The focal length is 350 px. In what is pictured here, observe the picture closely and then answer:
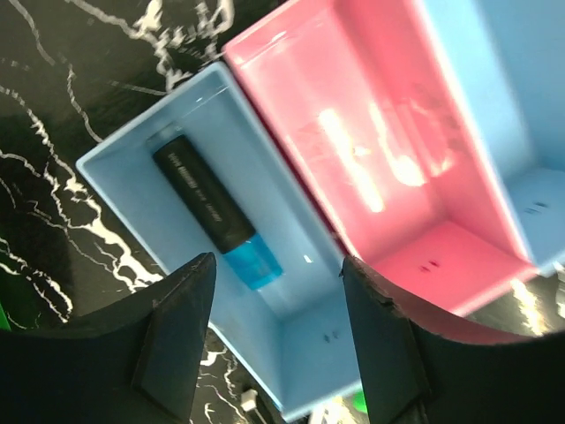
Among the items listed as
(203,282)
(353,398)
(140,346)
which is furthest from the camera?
(353,398)

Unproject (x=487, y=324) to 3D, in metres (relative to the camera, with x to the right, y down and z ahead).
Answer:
(0.165, 0.088, 0.276)

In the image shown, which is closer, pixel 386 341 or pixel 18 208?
pixel 386 341

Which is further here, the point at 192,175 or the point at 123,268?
the point at 123,268

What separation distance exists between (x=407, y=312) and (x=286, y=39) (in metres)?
0.170

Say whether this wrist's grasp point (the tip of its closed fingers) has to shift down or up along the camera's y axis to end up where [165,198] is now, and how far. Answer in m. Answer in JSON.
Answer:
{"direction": "up", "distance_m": 0.029}

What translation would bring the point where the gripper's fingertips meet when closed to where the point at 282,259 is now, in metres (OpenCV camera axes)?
(0.001, 0.010, 0.084)

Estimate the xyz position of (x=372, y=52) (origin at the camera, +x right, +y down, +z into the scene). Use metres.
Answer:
(0.050, -0.093, 0.196)

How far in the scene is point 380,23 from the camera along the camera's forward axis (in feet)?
0.551

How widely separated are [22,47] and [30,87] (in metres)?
0.020

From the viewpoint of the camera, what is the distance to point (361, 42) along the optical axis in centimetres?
19.7

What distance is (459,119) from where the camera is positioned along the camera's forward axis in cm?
15.1

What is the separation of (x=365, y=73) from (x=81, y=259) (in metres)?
0.215

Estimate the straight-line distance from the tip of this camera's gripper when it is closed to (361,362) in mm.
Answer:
53

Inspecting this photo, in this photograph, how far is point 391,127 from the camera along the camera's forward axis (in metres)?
0.215

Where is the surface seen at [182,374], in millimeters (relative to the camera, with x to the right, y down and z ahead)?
(-30, 47, 102)

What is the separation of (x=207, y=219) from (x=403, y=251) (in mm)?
133

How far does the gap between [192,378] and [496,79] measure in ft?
0.775

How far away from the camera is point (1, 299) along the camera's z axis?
0.227m

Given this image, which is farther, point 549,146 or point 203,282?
point 549,146

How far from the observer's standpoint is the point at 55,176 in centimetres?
20.8

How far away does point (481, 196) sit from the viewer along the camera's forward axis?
17.3cm

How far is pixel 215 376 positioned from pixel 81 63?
0.230 metres

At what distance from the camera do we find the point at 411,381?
72 millimetres

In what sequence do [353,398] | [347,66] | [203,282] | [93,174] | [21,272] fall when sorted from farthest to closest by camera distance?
[353,398]
[21,272]
[347,66]
[93,174]
[203,282]

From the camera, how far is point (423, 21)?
0.445 feet

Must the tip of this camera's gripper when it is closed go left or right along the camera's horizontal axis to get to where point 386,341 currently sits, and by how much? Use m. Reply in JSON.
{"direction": "right", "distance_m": 0.029}
